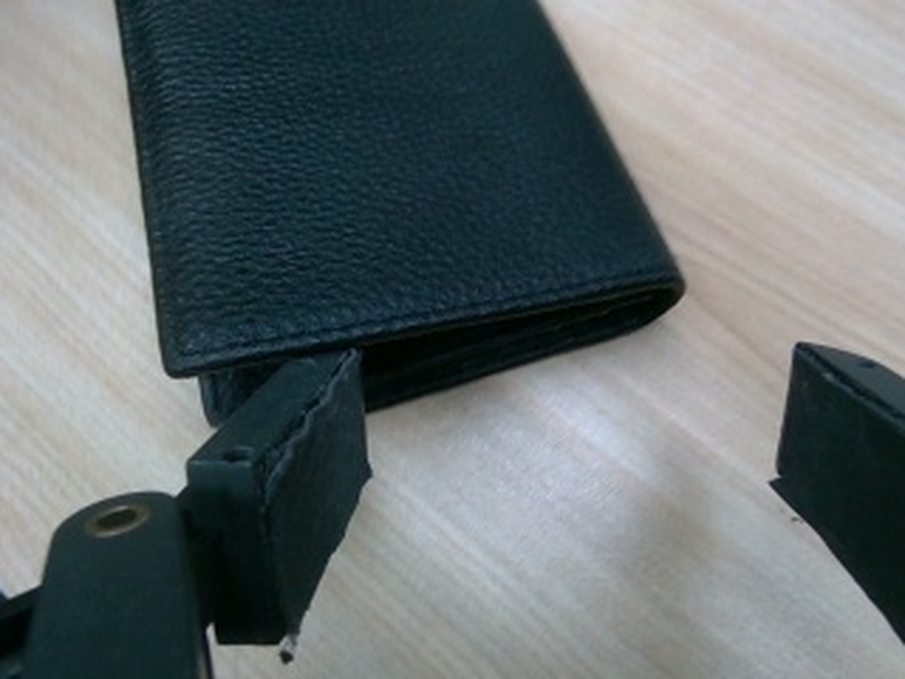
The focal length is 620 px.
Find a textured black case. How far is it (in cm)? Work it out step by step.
Location: (397, 213)
Endpoints: (144, 217), (618, 156)
Apparent size = √((618 - 144)² + (217 - 156)²) = 478 px
Actual size ≈ 9.5 cm
Distance from the camera = focal length × actual size / apparent size = 620 × 9.5 / 478 = 12.3 cm
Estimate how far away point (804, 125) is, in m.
0.16
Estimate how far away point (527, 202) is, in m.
0.12
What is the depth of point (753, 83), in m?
0.17
